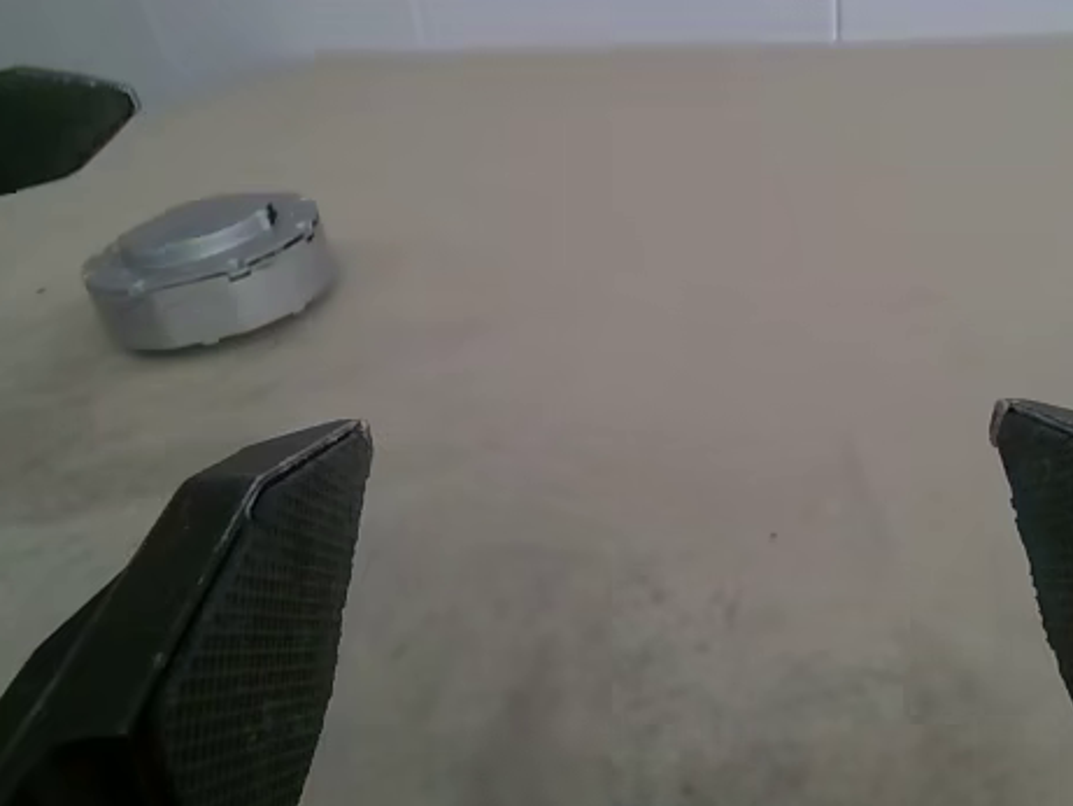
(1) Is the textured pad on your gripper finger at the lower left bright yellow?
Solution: No, the textured pad on that finger is dark, close to black.
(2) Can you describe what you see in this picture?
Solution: I see a low, round silver-grey object resting on a dull beige-grey surface, with parts of my dark gripper in view and a pale wall-like panel at the back.
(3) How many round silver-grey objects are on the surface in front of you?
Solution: There is one.
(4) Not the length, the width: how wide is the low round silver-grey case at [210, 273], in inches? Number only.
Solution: 3.2
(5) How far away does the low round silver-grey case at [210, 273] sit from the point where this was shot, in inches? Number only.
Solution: 12.4
